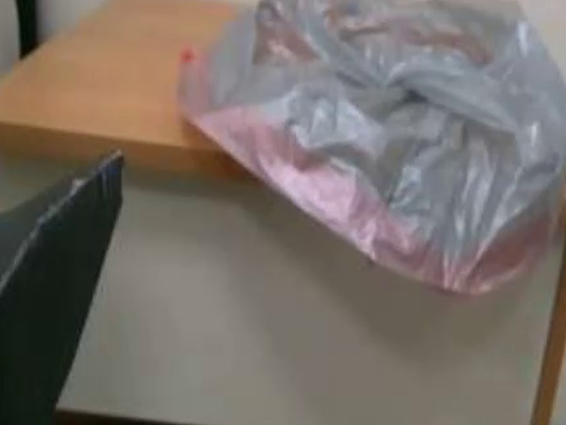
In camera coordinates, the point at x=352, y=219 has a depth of 315 mm.
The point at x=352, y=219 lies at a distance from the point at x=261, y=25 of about 175 mm.
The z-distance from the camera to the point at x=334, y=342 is 413 mm.
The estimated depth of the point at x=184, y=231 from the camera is 392 mm.
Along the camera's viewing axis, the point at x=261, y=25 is 448 mm out.
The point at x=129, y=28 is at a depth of 552 mm.
